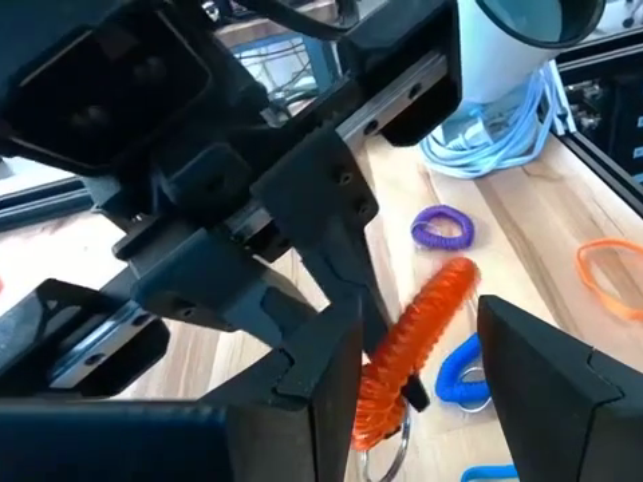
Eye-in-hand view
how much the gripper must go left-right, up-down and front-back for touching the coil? left by 0.0 centimetres, down by 0.8 centimetres and forward by 0.2 centimetres
